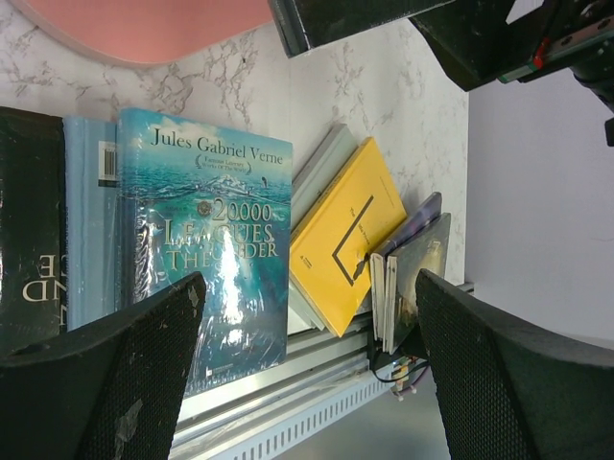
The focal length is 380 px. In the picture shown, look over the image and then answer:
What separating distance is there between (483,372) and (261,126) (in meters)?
0.36

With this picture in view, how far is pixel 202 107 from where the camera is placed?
356 millimetres

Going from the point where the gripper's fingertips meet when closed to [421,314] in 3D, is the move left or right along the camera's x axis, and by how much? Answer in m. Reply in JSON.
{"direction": "right", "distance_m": 0.042}

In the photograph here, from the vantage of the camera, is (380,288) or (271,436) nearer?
(271,436)

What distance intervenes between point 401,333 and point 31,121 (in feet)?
1.58

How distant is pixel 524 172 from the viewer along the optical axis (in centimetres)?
76.1

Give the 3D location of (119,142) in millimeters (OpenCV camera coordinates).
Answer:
(-134, -62, 260)

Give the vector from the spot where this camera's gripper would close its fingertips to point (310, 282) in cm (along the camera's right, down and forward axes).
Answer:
(0.0, 3.7, 26.6)

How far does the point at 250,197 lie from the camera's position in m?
0.33

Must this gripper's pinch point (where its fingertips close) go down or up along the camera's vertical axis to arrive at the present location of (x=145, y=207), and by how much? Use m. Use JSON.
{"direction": "up", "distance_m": 0.035}

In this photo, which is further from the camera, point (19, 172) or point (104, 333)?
point (19, 172)

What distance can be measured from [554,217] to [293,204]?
0.58 m

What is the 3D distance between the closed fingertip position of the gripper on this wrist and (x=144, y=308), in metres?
0.06

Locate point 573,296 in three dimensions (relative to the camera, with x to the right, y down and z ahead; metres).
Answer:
(0.501, 0.125, 0.713)

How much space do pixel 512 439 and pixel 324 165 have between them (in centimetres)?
39.6

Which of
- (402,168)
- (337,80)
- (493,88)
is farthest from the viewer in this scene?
(493,88)

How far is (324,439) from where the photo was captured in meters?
0.49

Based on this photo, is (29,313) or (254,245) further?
(254,245)

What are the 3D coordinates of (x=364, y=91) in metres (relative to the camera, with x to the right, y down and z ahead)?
(0.074, -0.200, 0.534)

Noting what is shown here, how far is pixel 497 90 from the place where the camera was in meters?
0.79

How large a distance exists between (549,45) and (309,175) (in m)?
0.26

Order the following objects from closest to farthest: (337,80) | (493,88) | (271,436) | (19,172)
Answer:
(19,172) < (271,436) < (337,80) < (493,88)

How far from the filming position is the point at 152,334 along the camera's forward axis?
0.10 metres

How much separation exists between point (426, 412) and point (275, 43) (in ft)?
2.19

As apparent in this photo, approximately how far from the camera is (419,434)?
68.3 centimetres

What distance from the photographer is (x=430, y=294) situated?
0.13 meters

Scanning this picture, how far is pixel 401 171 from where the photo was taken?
2.010 ft
